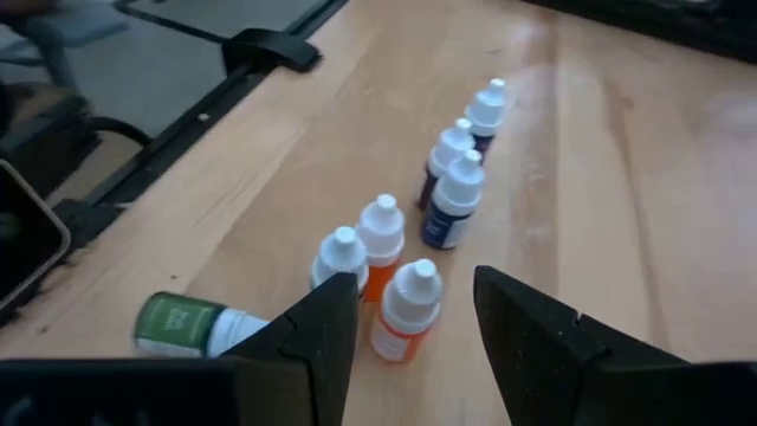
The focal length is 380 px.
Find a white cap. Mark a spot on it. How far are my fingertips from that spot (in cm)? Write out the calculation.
Where the fingertips would meet: at (417, 280), depth ≈ 10.9 cm
White cap: at (380, 230), depth ≈ 11.7 cm
Ahead = object depth − fingertip depth = 11.7 − 10.9 = 0.8 cm
Right of the fingertips ≈ -1.0 cm
Down from the fingertips ≈ -1.4 cm
Total distance = √(ahead² + right² + down²) = √(0.8² + (-1.0)² + (-1.4)²) = 1.9 cm
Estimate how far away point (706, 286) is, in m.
0.177
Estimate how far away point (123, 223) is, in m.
0.155
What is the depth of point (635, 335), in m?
0.155
